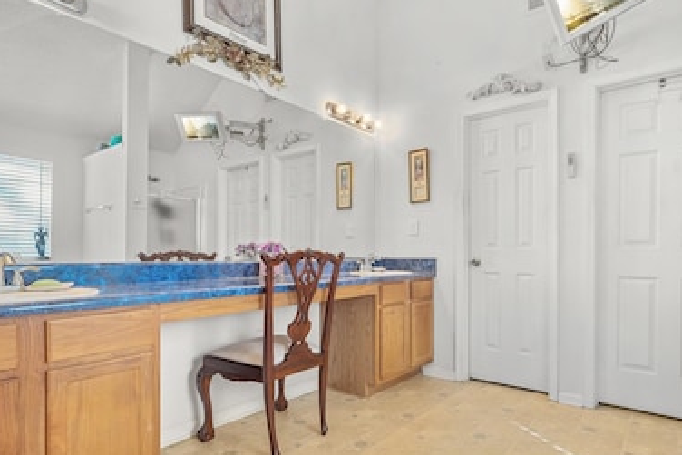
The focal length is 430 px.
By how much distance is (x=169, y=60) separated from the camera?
2.37m

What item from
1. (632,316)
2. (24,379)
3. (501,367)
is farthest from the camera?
(501,367)

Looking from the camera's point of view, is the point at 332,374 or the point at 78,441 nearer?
the point at 78,441

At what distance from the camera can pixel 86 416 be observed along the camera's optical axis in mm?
1441

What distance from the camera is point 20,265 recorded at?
1.86m

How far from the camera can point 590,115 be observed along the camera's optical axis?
253 cm

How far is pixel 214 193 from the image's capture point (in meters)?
2.58

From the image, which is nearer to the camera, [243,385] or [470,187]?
[243,385]

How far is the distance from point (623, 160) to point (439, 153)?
124 cm

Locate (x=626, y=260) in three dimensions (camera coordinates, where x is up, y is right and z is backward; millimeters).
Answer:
(-200, 1732, -2425)

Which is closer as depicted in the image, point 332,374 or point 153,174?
point 153,174

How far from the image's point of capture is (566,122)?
2647mm

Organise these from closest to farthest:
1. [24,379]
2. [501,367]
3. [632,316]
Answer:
1. [24,379]
2. [632,316]
3. [501,367]

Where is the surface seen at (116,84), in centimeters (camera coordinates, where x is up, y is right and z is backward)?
(65, -101, -219)

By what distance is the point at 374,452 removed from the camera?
6.46 feet

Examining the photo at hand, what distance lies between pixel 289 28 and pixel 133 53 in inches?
44.9

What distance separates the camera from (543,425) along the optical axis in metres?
2.19

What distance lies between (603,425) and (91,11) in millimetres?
3237

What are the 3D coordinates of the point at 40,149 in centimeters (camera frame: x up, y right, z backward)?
(32, -124, -201)

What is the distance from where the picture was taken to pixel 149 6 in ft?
7.60

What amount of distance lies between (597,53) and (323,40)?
1.85m

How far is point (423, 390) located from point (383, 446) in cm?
91

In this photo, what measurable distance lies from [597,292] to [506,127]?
1273 millimetres
